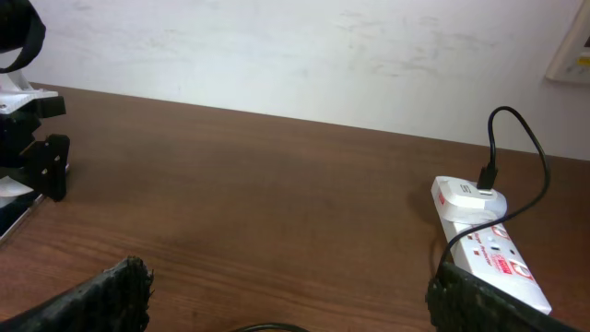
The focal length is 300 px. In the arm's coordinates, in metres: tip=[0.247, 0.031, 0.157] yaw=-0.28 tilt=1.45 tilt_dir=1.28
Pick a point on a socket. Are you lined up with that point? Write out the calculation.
Socket: pixel (489, 263)
Spot straight below the gripper: below the image
Offset right in the image ~ 0.204 m
Offset up in the image ~ 0.138 m
Image right, in the arm's axes = (cos(yaw), sin(yaw)) = (cos(-0.28), sin(-0.28)) = (0.961, -0.276)
Image up, in the arm's axes = (-sin(yaw), cos(yaw)) = (0.276, 0.961)
Move = offset right * image right + offset up * image up = 0.204 * (0.961, -0.276) + 0.138 * (0.276, 0.961) = (0.234, 0.076) m
Target = tip + move = (0.247, 0.031) + (0.234, 0.076) = (0.481, 0.107) m
Length of the move = sqrt(0.234**2 + 0.076**2) = 0.246 m
Lined up (within 0.02 m)? 0.246 >= 0.02, so no
